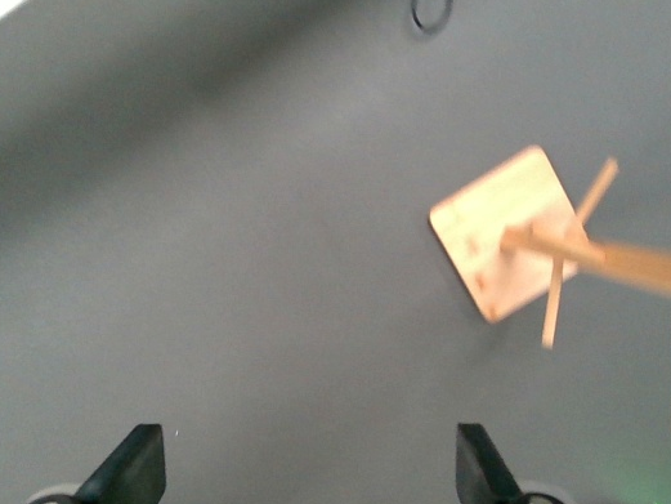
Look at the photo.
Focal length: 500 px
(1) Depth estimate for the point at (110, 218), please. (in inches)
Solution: 22.9 inches
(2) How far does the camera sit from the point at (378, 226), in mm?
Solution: 606 millimeters
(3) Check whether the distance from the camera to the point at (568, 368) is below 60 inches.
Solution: yep
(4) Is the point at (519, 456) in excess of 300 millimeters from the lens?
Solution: yep
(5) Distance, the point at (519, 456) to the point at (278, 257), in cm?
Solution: 41.8 centimeters
